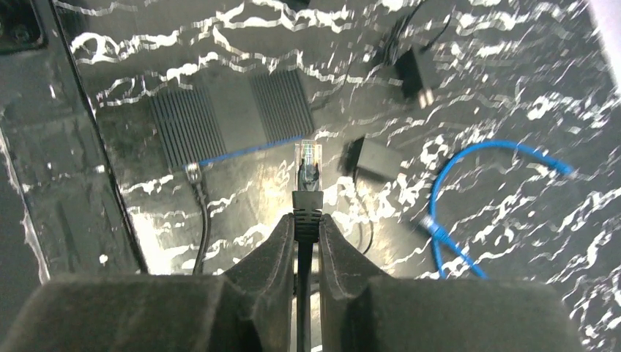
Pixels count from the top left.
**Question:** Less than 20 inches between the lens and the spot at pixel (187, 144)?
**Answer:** yes

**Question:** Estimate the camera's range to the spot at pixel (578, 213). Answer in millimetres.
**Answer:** Depth: 442 millimetres.

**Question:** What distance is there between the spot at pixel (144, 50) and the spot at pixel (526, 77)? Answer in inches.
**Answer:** They're about 18.9 inches apart.

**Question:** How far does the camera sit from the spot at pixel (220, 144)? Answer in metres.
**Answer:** Roughly 0.298 metres from the viewpoint.

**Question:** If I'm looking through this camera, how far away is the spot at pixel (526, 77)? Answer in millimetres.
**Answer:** The spot at pixel (526, 77) sits about 440 millimetres away.

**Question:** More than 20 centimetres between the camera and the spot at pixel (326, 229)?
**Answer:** no

